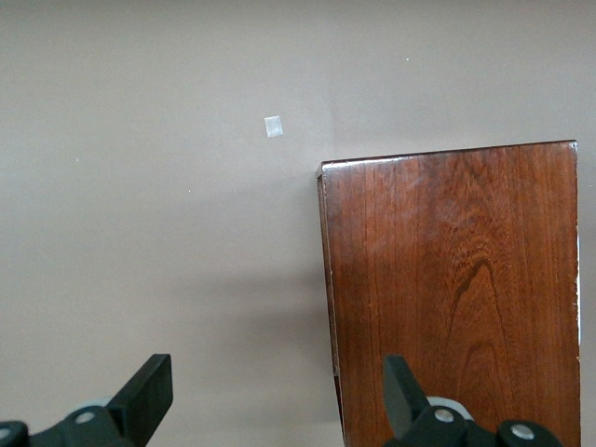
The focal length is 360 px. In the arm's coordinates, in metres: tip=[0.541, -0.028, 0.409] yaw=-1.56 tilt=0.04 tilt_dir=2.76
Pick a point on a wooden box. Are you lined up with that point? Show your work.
Wooden box: at (455, 298)
Going straight down, the gripper lands at: (298, 233)
Offset right in the picture ≈ 0.168 m
Offset up in the picture ≈ -0.042 m
Picture right, in the arm's axes = (cos(yaw), sin(yaw)) = (cos(-1.56), sin(-1.56)) = (0.011, -1.000)
Picture up, in the arm's axes = (-sin(yaw), cos(yaw)) = (1.000, 0.011)
Move = offset right × picture right + offset up × picture up = 0.168 × (0.011, -1.000) + (-0.042) × (1.000, 0.011) = (-0.040, -0.168) m
Target = tip + move = (0.541, -0.028) + (-0.040, -0.168) = (0.501, -0.196) m
Distance to move = √((-0.040)² + (-0.168)²) = 0.173 m
Lined up (within 0.02 m)? 0.173 ≥ 0.02, so no
